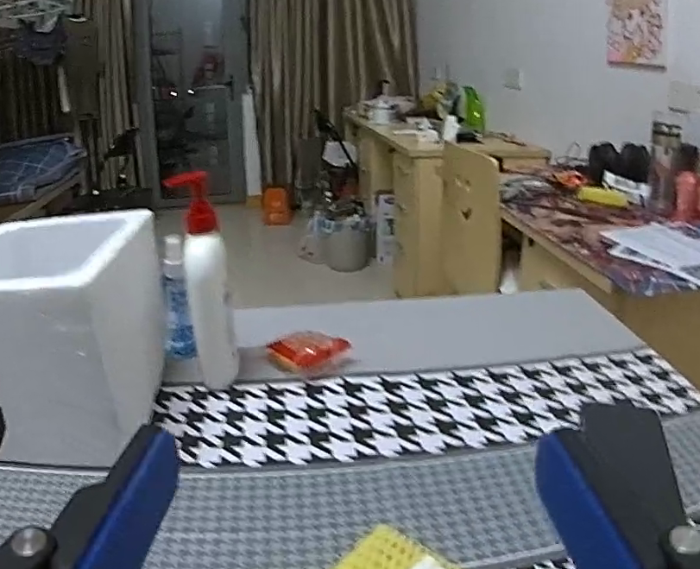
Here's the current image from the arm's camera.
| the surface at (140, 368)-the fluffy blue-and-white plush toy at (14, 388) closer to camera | no fluffy blue-and-white plush toy in this image |
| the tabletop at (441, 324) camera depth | 605 millimetres |
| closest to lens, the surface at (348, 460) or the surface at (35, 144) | the surface at (348, 460) |
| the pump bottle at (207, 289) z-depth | 446 millimetres |
